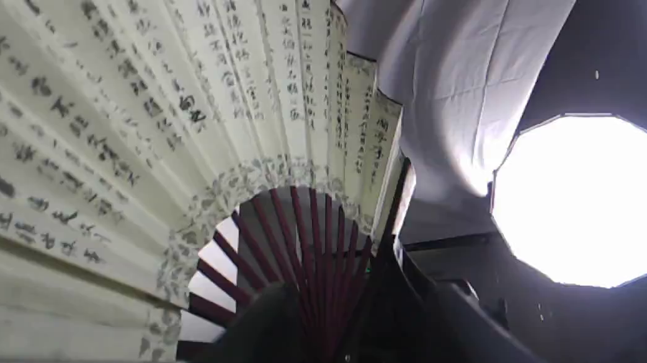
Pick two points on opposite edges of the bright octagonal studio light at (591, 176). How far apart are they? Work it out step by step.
Physical size: about 81.6 cm
Edge pixels: (591, 115), (591, 285)
Apparent size = 285 - 115 = 170 px
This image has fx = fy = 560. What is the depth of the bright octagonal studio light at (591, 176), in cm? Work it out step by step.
Depth = focal length * physical size / apparent size = 560 * 81.6 / 170 = 268.8 cm
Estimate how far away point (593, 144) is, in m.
2.695
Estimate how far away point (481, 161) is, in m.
2.620
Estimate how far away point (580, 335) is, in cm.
447.2
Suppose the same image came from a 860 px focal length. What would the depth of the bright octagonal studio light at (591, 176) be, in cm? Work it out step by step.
Depth = focal length * physical size / apparent size = 860 * 81.6 / 170 = 412.8 cm
